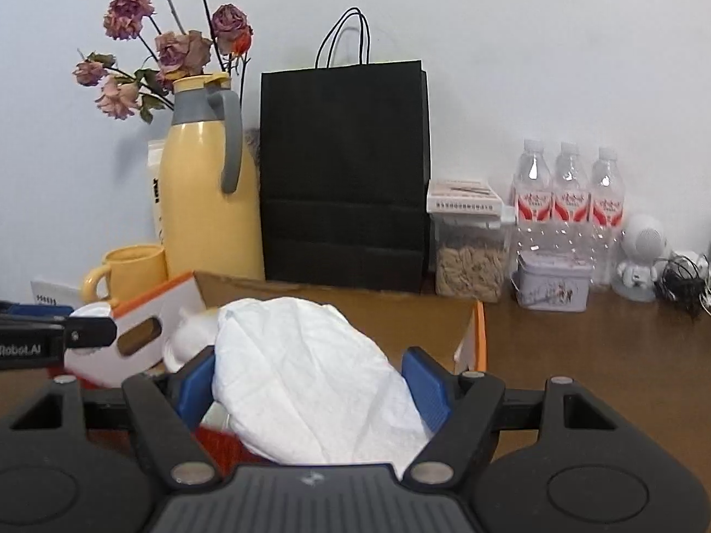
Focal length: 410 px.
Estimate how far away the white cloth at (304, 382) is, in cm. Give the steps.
Actual span ≈ 6.2 cm
Edge pixels: (215, 372), (410, 394)
Span in the image = √((410 − 215)² + (394 − 372)²) = 196 px
Depth = focal length × actual span / span in the image = 410 × 6.2 / 196 = 13.0 cm
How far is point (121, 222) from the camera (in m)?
0.900
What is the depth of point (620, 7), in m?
0.423
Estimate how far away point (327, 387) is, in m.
0.123
